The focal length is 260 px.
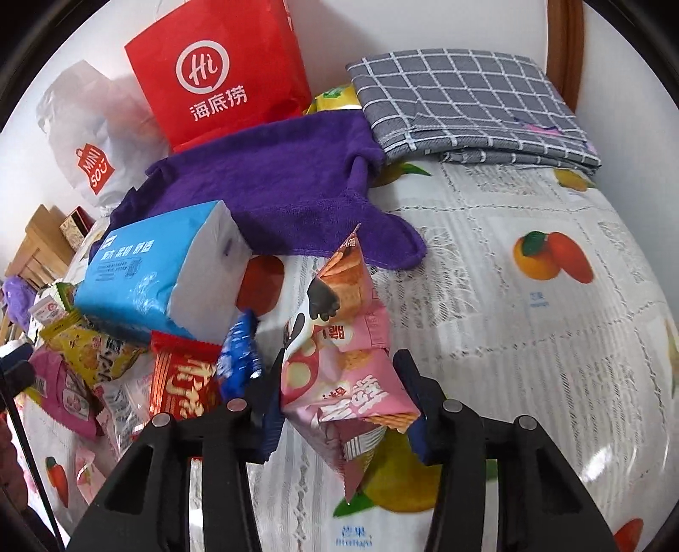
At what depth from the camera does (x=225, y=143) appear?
1.008 feet

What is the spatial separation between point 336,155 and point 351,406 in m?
0.25

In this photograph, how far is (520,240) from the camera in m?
0.16

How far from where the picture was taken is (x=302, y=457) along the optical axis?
0.11 meters

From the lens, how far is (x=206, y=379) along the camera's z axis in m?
0.12

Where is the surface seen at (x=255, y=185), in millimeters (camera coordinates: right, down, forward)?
(-96, -111, 254)

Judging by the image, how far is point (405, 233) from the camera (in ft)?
0.55

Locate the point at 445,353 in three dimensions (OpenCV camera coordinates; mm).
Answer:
(54, 35, 130)

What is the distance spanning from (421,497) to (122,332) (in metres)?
0.22

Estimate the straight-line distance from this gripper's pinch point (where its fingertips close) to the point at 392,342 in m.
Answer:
0.03

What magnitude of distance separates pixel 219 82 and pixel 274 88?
0.262ft

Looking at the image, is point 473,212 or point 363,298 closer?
point 363,298

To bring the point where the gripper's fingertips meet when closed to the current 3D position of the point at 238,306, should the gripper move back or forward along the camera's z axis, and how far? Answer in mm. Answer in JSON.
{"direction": "forward", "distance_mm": 41}

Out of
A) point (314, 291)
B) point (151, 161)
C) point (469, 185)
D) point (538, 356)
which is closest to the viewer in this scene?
point (314, 291)

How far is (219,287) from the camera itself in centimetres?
15.4

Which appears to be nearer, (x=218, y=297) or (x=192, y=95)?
(x=218, y=297)

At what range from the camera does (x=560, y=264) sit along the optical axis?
0.15 meters

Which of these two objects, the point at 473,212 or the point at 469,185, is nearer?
the point at 473,212

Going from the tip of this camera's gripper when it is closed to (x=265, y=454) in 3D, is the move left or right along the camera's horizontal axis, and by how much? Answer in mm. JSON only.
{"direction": "left", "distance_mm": 24}

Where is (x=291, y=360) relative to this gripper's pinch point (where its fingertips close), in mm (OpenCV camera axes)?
(-20, -11, -39)

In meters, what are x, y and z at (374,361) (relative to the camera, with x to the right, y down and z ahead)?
(0.011, 0.026, 0.091)

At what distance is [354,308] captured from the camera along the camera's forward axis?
0.10 metres

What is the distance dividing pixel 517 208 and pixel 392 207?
11.4 cm

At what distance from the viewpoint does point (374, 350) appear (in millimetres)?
97

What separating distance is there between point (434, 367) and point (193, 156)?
0.42 metres

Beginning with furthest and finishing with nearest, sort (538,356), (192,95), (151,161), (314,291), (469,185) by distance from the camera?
1. (151,161)
2. (192,95)
3. (469,185)
4. (538,356)
5. (314,291)

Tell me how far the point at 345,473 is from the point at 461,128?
301 mm
